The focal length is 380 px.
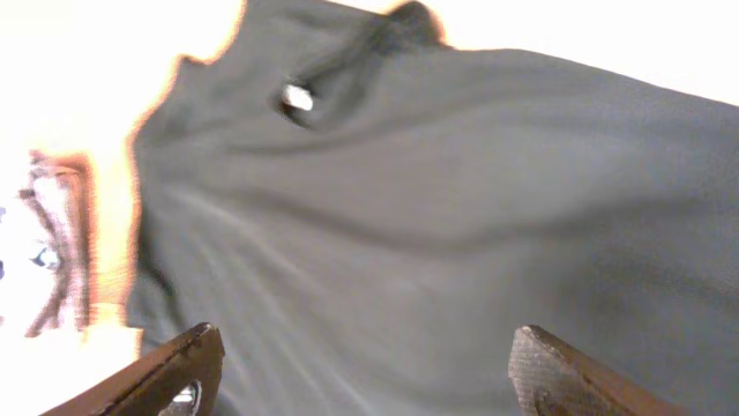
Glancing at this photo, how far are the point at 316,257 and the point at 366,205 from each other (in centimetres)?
6.6

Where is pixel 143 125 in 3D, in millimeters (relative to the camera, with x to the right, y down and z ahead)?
(-272, -99, 455)

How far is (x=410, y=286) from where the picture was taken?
27.9cm

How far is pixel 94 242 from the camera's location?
1.688 feet

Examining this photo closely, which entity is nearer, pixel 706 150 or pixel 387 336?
pixel 706 150

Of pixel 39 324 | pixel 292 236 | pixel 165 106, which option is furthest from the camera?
pixel 39 324

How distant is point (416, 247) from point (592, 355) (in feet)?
0.415

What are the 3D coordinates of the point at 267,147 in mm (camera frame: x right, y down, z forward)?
(-92, -55, 350)

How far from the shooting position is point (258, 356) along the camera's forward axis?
0.357 m

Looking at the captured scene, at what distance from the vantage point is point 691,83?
19.7 centimetres

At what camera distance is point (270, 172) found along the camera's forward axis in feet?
1.145

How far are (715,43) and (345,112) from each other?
228 millimetres

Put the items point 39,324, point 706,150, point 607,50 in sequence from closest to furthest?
point 706,150, point 607,50, point 39,324

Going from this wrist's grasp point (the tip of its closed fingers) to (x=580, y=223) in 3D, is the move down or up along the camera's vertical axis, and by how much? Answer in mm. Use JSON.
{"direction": "up", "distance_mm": 25}

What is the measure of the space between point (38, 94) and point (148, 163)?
344mm

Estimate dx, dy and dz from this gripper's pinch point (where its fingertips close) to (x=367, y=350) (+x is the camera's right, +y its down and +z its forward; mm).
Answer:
(1, 80, 202)

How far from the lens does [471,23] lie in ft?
0.836

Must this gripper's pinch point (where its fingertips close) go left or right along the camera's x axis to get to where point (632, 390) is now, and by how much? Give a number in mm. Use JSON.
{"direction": "right", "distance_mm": 44}

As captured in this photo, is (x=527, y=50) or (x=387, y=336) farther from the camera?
(x=387, y=336)

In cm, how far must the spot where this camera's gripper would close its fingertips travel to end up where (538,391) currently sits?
4.1

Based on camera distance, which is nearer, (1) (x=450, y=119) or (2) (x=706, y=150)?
(2) (x=706, y=150)

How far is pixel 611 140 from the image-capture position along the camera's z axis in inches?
8.45

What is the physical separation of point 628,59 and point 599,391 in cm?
21.8

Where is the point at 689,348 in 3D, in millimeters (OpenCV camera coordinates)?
(172, 75, 197)

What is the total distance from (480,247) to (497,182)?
0.045 m

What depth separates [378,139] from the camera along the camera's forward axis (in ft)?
0.958

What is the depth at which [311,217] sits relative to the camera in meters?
0.325
